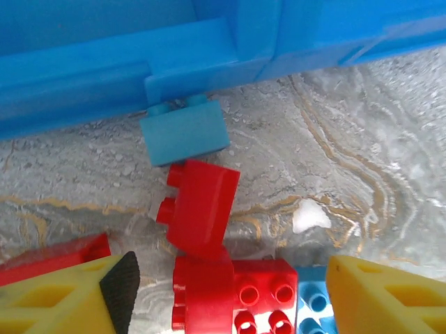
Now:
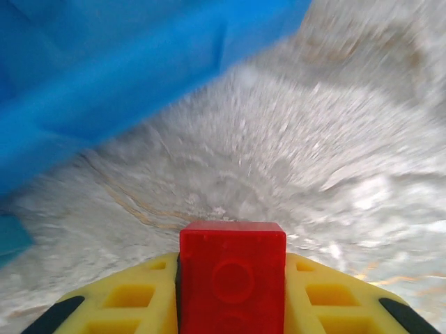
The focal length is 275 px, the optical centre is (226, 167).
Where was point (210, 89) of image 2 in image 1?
[416, 51]
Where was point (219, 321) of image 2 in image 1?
moved
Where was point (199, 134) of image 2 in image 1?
[396, 90]
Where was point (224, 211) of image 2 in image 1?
[398, 167]
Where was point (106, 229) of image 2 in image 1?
[294, 152]
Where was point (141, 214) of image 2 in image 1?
[328, 148]
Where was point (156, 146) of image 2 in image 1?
[357, 88]
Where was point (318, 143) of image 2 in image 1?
out of view
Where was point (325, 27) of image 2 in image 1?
out of view
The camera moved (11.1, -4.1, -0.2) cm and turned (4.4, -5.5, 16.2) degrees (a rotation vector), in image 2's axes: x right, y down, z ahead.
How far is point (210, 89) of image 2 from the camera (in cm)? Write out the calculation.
In image 1: (416, 51)
Lens distortion: small
Without the rotation = (416, 51) rotated by (-4.4, 5.5, -16.2) degrees = (410, 15)
Disparity in x = 410 - 210 = 200 px
Pixels from centre = 410 - 226 = 184 px
Depth = (focal length × move right - pixels from centre × move ahead) / disparity = (275 × 11.1 - 184 × (-0.2)) / 200 = (3052.5 - (-36.8)) / 200 = 3089.3 / 200 = 15.4 cm
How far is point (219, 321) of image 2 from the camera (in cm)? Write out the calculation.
In image 1: it moved, so can't triangulate
Estimated depth ≈ 7.8 cm
